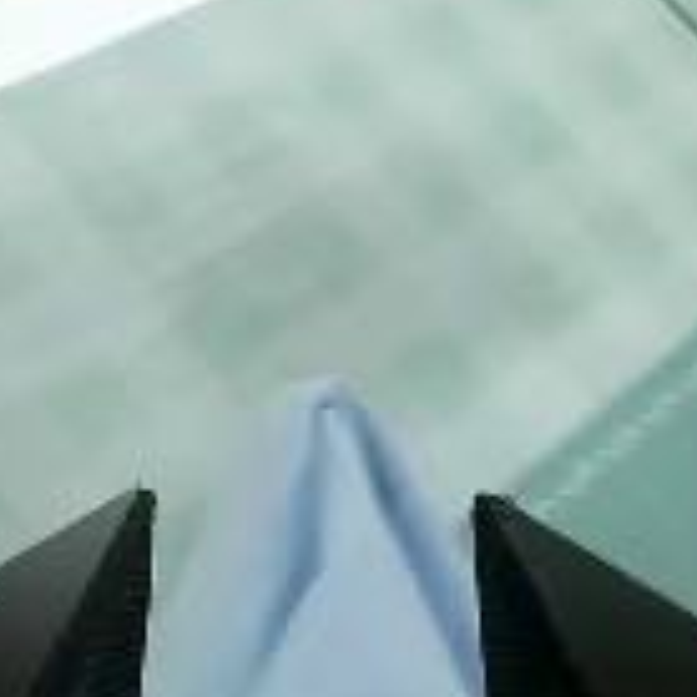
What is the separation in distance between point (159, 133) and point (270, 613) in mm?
242

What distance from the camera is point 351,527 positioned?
1.775 ft

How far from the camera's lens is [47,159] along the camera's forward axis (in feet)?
1.88

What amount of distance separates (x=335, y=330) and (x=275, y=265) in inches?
1.72

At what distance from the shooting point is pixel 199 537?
0.52m

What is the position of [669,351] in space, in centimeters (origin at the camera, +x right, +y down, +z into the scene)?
(16.7, 0.1, 63.4)

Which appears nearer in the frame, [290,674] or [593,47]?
[290,674]

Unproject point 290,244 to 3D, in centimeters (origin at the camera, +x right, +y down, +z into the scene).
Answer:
(-2.8, -5.1, 59.3)

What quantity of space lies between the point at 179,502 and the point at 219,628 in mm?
57

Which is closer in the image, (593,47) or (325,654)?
(325,654)

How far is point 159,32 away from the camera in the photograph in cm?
62.3

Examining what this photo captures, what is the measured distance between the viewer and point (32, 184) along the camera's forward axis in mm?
566

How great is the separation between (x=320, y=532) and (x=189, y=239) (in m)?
0.15

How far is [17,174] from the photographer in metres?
0.56

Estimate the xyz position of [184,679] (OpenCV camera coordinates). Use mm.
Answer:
(-67, 135, 493)

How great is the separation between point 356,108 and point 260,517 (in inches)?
9.18

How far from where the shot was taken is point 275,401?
556 mm

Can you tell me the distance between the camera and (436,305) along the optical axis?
0.60 metres

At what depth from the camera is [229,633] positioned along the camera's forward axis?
50.5cm

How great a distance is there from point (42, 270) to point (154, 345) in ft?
0.20
